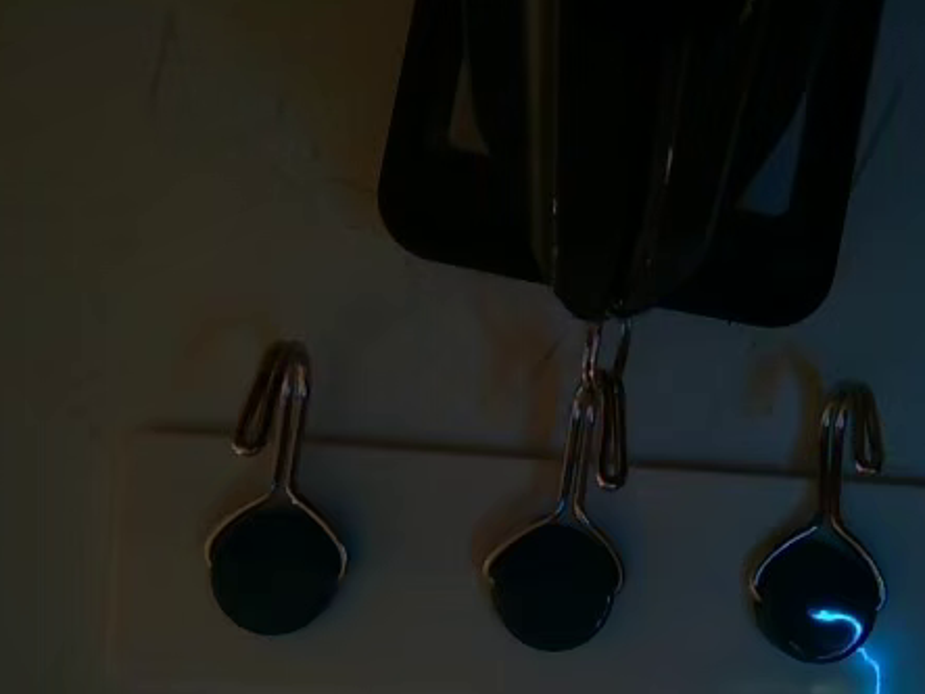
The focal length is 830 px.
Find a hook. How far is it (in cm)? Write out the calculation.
Location: (852, 404)
Edge pixels: (819, 452), (884, 452)
Apparent size = 884 - 819 = 65 px
True size ≈ 1.0 cm
Depth = focal length · true size / apparent size = 830 · 1.0 / 65 = 12.8 cm
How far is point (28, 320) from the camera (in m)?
0.123
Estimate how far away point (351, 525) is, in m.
0.128
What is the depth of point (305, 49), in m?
0.125
